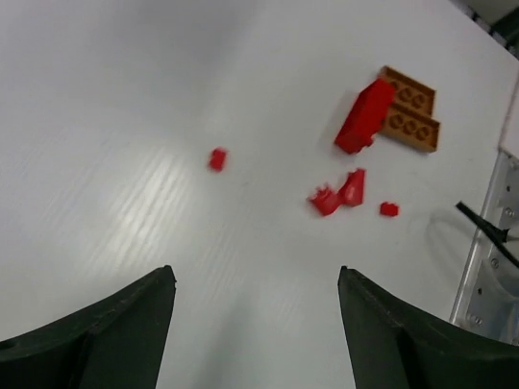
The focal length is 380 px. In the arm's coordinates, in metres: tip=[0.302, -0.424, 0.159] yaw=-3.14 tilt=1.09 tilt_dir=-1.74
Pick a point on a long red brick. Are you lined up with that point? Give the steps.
Long red brick: at (364, 117)
Where the gripper would land if lowered vertically: (199, 290)
Gap right in the picture ≈ 0.130 m
Gap up in the picture ≈ 0.146 m
Picture right, in the arm's axes = (cos(yaw), sin(yaw)) = (cos(-3.14), sin(-3.14)) = (-1.000, -0.002)
Picture up, in the arm's axes = (-sin(yaw), cos(yaw)) = (0.002, -1.000)
Move = gap right × picture right + gap up × picture up = 0.130 × (-1.000, -0.002) + 0.146 × (0.002, -1.000) = (-0.130, -0.146) m
Goal = tip + move = (0.302, -0.424) + (-0.130, -0.146) = (0.172, -0.570) m
Length of the move = √((-0.130)² + (-0.146)²) = 0.195 m
Lined up (within 0.02 m)? 0.195 ≥ 0.02, so no
